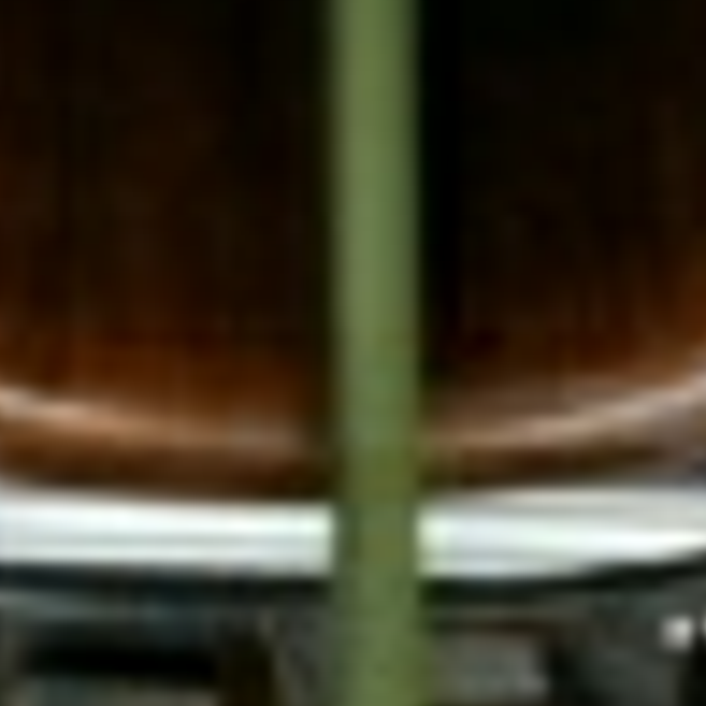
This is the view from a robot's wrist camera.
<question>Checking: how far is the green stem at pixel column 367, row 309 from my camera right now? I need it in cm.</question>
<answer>around 7.2cm</answer>
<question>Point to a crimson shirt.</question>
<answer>No crimson shirt in view, so I can't say.</answer>
